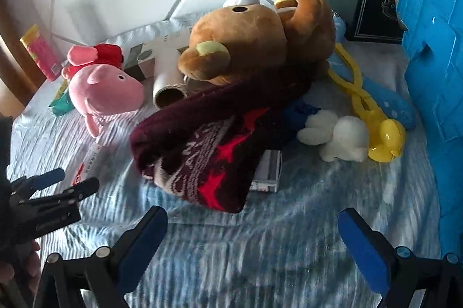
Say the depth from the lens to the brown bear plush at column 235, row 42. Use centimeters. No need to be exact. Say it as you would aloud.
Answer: sixteen centimetres
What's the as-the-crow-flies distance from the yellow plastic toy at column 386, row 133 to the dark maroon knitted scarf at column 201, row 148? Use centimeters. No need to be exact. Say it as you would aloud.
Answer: seventeen centimetres
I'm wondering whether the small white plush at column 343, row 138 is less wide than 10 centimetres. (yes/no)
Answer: yes
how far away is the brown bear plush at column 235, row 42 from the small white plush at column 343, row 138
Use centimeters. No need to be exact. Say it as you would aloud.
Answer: thirteen centimetres
